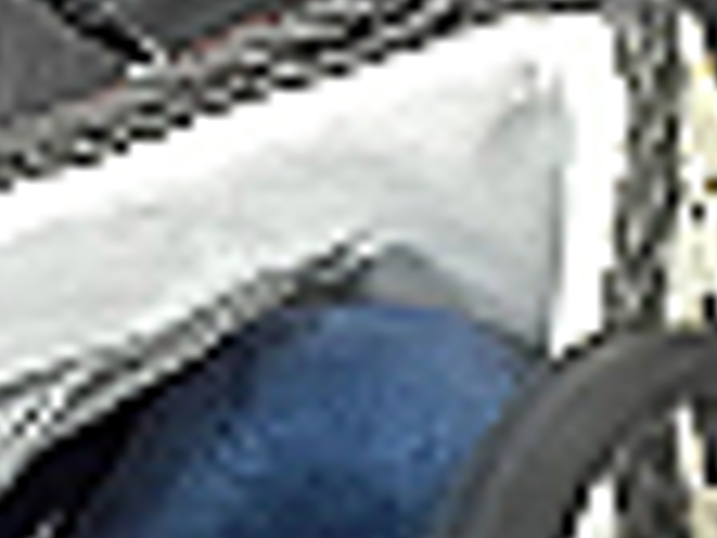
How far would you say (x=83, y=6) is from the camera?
1.101 metres

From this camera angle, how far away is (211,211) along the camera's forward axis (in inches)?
10.74

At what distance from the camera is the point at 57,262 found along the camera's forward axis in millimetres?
293

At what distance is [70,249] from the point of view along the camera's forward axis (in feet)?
0.941
